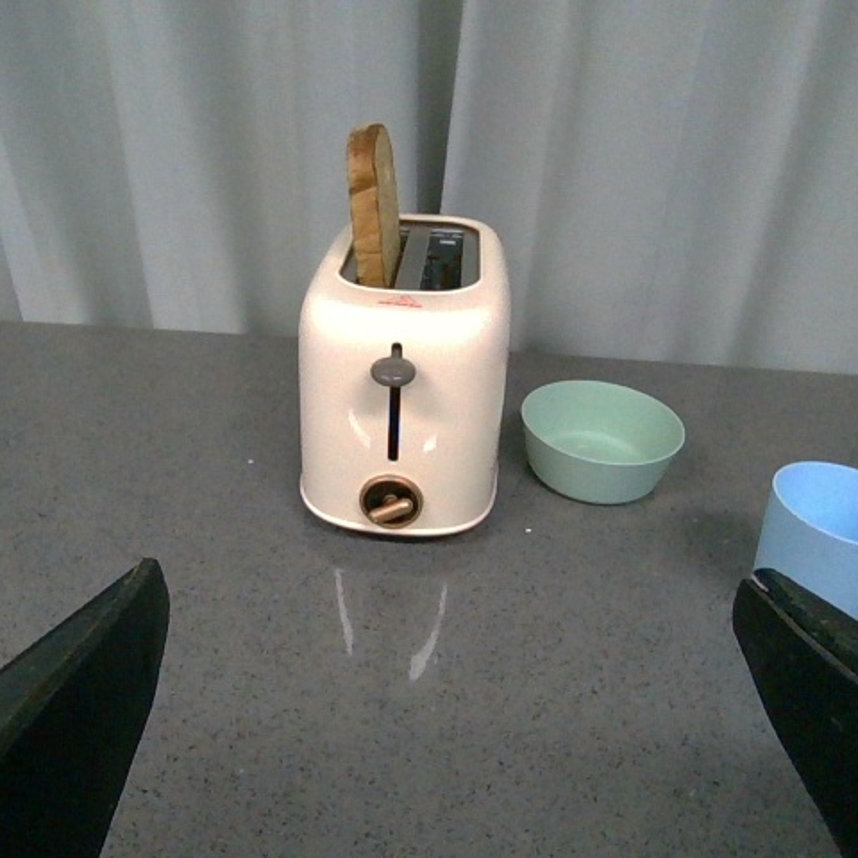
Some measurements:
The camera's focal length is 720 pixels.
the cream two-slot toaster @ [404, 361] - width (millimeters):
120
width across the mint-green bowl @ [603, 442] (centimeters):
11.4
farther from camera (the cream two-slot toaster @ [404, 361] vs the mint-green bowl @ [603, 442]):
mint-green bowl
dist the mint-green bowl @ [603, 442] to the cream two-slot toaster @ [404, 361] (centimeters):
26.3
